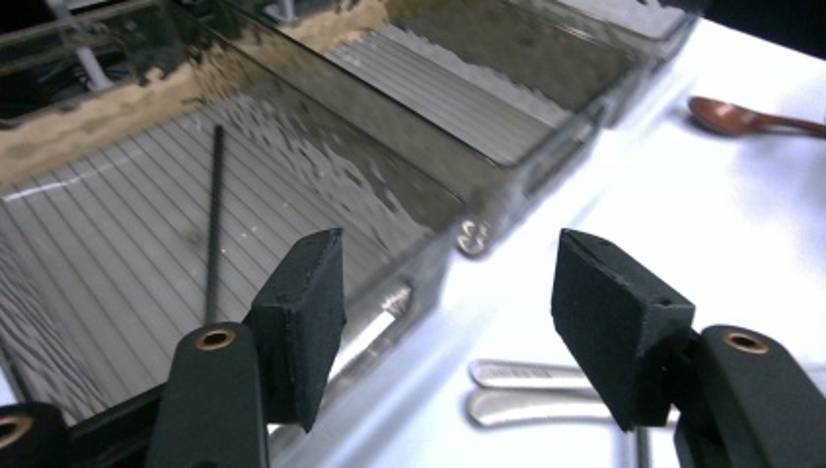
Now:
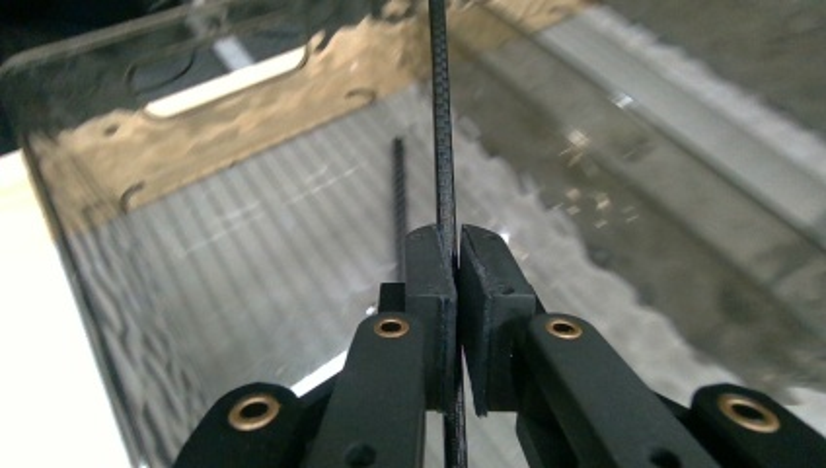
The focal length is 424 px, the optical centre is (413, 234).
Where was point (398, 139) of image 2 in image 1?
[218, 126]
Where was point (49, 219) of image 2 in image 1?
out of view
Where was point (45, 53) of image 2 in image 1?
out of view
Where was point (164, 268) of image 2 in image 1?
[22, 235]
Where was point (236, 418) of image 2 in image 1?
on the gripper
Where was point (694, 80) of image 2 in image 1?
[453, 65]
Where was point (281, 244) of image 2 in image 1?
[122, 207]
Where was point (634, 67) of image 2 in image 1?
[411, 62]
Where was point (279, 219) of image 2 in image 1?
[121, 191]
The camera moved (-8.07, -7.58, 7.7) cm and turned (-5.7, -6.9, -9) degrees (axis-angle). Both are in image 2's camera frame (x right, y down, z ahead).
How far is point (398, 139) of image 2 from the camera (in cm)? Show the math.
In image 1: (218, 126)
Lens distortion: small
Without the rotation = (218, 126) rotated by (5.7, 6.9, 9) degrees = (293, 60)
Shift in x = 293 - 398 = -105 px
Pixels from centre = 293 - 413 = -120 px
Depth = (focal length * move right - pixels from centre * move ahead) / shift = (424 * (-8.07) - (-120) * 7.7) / (-105) = (-3421.68 - (-924)) / (-105) = -2497.68 / (-105) = 23.8 cm
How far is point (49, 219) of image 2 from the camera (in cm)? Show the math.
In image 1: out of view, so can't triangulate
Estimated depth ≈ 12.1 cm
